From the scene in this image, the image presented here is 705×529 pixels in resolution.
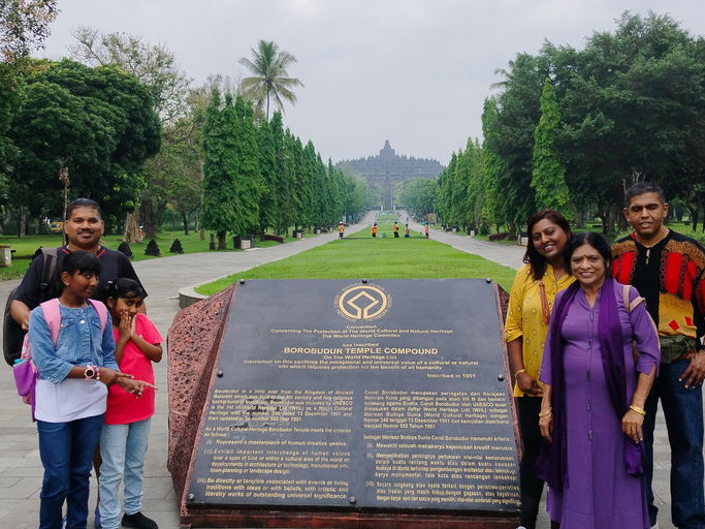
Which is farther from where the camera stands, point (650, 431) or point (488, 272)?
point (488, 272)

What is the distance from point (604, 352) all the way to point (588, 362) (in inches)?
2.9

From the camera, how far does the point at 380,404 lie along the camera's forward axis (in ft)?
10.9

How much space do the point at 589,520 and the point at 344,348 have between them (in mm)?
1584

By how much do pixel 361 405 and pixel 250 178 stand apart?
101 feet

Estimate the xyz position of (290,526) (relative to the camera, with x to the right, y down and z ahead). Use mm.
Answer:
(-309, 1304, 3041)

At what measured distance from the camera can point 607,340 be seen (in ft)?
8.14

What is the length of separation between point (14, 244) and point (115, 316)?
3598 centimetres

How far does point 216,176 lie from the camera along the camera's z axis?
3041 cm

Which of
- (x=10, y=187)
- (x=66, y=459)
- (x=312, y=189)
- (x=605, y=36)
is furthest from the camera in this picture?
(x=312, y=189)

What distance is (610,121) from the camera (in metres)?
26.9

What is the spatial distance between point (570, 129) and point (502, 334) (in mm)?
27164

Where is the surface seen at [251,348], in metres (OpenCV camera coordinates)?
(-0.61, 0.50, 3.66)

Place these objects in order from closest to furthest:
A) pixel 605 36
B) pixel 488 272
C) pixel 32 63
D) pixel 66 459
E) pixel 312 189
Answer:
pixel 66 459, pixel 488 272, pixel 32 63, pixel 605 36, pixel 312 189

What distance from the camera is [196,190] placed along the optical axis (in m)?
37.6

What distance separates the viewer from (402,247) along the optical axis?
24.4 m

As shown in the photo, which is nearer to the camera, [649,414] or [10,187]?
[649,414]

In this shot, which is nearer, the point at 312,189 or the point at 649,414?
the point at 649,414

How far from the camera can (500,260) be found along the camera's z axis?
62.1 feet

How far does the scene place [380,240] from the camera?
3340 cm

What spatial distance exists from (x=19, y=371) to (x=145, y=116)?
79.8 feet

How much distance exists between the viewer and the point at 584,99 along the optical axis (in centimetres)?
2851

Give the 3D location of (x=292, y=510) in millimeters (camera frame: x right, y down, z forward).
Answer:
(-299, 1230, 3049)
